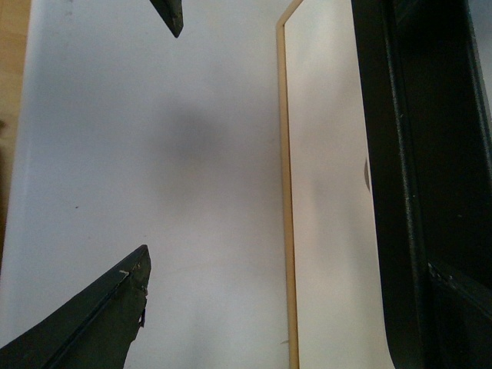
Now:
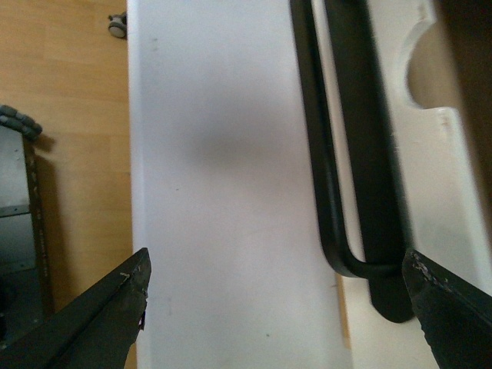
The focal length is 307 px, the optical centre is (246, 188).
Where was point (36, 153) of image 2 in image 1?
out of view
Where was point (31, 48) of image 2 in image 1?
out of view
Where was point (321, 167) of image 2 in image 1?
moved
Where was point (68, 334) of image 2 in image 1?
on the gripper
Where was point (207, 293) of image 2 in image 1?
hidden
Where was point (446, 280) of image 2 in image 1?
on the gripper
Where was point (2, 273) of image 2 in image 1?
out of view
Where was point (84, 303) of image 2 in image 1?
on the gripper
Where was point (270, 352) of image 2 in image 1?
out of view
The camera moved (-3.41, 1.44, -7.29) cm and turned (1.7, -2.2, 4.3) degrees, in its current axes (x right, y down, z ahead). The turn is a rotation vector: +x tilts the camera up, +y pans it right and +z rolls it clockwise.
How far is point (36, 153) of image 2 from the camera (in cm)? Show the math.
Match in image 1: out of view, so can't triangulate
Estimated depth ≈ 91.3 cm
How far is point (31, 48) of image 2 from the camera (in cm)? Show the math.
Match in image 1: out of view, so can't triangulate
Estimated depth ≈ 96.9 cm
